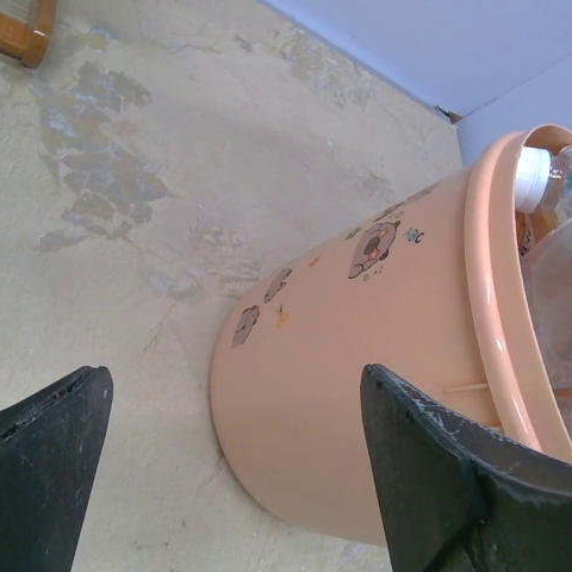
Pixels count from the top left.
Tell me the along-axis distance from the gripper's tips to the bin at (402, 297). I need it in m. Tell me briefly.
Approx. 0.075 m.
